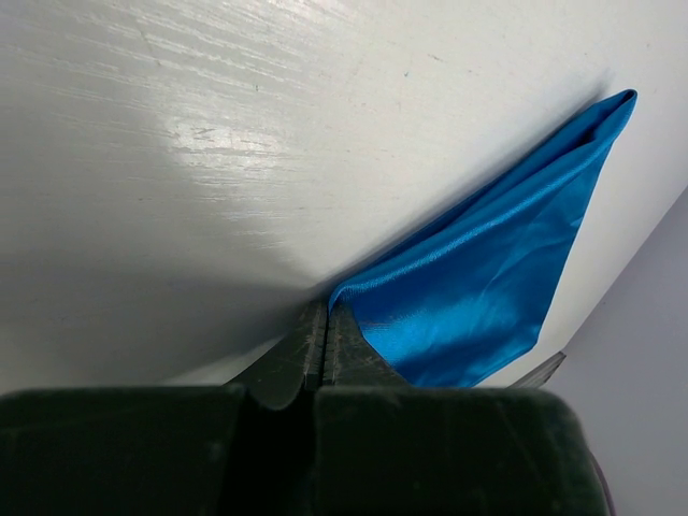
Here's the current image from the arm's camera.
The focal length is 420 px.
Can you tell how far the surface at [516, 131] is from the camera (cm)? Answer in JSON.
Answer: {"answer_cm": 17.4}
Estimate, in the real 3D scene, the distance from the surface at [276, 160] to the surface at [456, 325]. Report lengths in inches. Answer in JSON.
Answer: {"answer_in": 5.6}
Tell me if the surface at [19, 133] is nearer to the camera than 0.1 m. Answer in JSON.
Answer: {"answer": true}
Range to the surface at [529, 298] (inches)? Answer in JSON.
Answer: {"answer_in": 9.8}
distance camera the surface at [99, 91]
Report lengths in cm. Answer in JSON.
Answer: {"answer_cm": 7.1}
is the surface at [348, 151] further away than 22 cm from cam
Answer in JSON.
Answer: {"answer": false}
